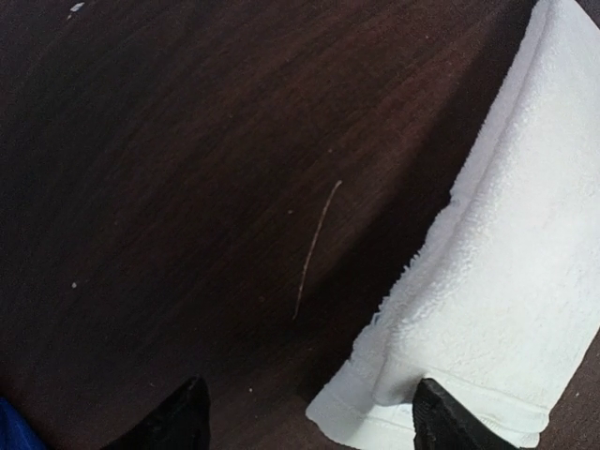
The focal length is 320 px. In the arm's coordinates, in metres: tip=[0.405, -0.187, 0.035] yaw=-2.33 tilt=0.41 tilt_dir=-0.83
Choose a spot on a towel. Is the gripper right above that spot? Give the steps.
Towel: pixel (490, 314)
Spot straight below the gripper: (309, 365)
Error right in the image ~ 0.070 m
Error up in the image ~ 0.022 m
Image right, in the arm's axes = (cos(yaw), sin(yaw)) = (cos(-2.33), sin(-2.33)) = (-0.688, -0.725)
Image up, in the arm's axes = (-sin(yaw), cos(yaw)) = (0.725, -0.688)
Move = error right * image right + error up * image up = 0.070 * (-0.688, -0.725) + 0.022 * (0.725, -0.688) = (-0.032, -0.066) m
New position = tip + move = (0.405, -0.187) + (-0.032, -0.066) = (0.373, -0.253) m
Distance to move = sqrt((-0.032)**2 + (-0.066)**2) = 0.073 m
Lined up (within 0.02 m)? 0.073 >= 0.02, so no
